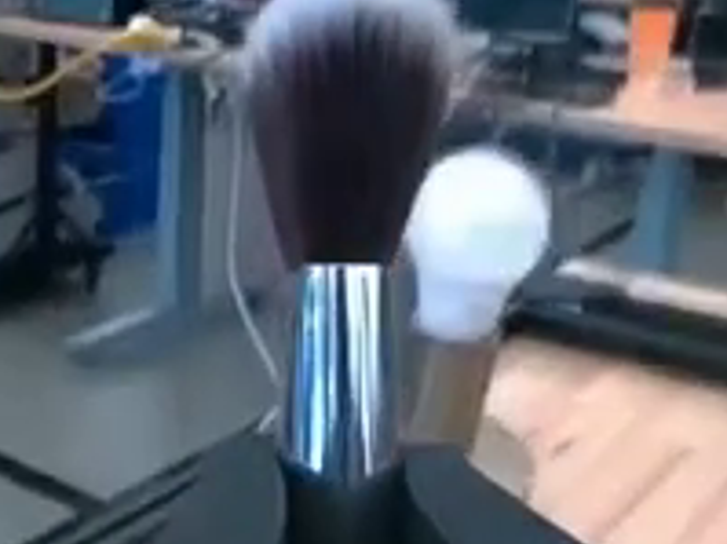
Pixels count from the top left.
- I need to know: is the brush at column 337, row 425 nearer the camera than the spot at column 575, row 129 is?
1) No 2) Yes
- 2
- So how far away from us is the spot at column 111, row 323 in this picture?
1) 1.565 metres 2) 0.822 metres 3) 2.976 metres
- 3
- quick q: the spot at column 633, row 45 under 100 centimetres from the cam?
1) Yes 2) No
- 2
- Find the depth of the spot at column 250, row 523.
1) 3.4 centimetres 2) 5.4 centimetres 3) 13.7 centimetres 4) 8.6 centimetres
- 4
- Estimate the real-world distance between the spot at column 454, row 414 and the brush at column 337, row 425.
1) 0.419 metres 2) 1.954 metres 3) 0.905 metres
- 1
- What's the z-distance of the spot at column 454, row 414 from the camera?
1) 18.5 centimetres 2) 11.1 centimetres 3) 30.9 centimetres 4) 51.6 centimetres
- 4
